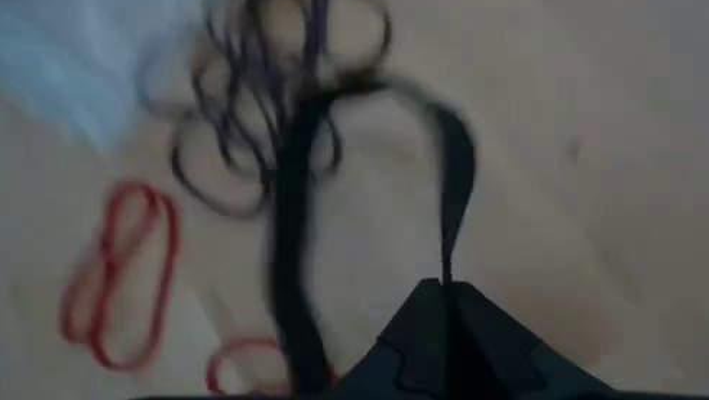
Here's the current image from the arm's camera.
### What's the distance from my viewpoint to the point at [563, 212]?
0.147 metres

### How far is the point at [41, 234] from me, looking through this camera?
0.225 metres

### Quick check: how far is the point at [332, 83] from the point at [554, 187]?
0.093 metres

